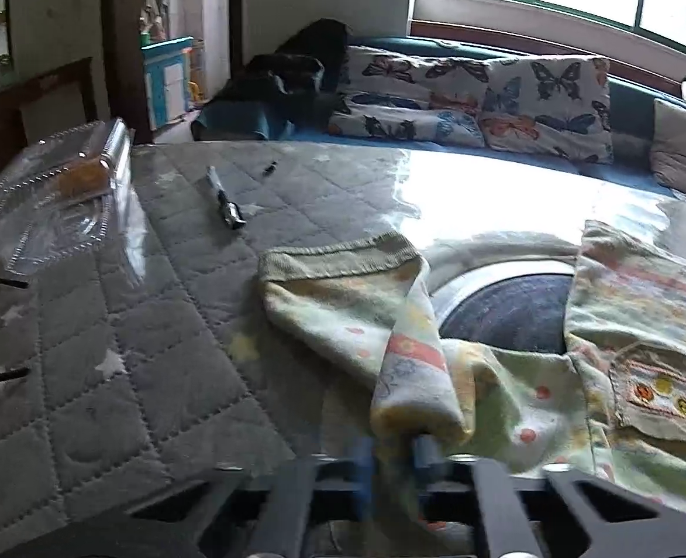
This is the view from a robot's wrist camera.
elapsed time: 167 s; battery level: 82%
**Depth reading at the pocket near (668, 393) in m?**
0.187m.

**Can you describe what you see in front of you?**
I see a pale patterned child's garment spread on a grey quilted table cover, with a clear plastic container to the left and a blue sofa with butterfly cushions behind.

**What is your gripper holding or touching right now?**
Part of the pale patterned garment

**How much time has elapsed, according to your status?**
167 s

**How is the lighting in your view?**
Daylight, with bright glare on the table

